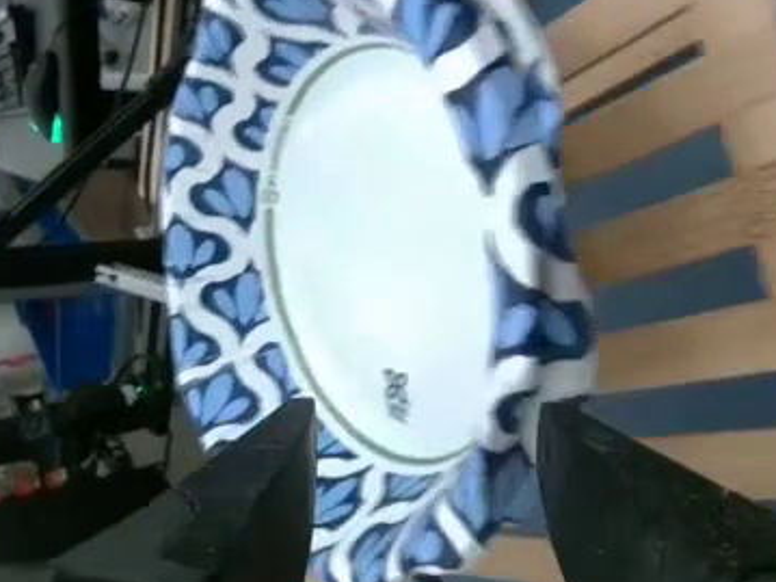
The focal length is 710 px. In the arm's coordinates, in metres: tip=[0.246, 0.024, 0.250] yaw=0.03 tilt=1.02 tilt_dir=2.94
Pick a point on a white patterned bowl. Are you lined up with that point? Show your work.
White patterned bowl: pixel (379, 295)
Spot straight below the gripper: (736, 364)
Error right in the image ≈ -0.091 m
Error up in the image ≈ 0.007 m
Image right, in the arm's axes = (cos(yaw), sin(yaw)) = (cos(0.03), sin(0.03)) = (1.000, 0.030)
Image up, in the arm's axes = (-sin(yaw), cos(yaw)) = (-0.030, 1.000)
Move = error right × image right + error up × image up = -0.091 × (1.000, 0.030) + 0.007 × (-0.030, 1.000) = (-0.091, 0.004) m
Target = tip + move = (0.246, 0.024) + (-0.091, 0.004) = (0.155, 0.028) m
Length of the move = √((-0.091)² + 0.004²) = 0.091 m
Lined up (within 0.02 m)? 0.091 ≥ 0.02, so no
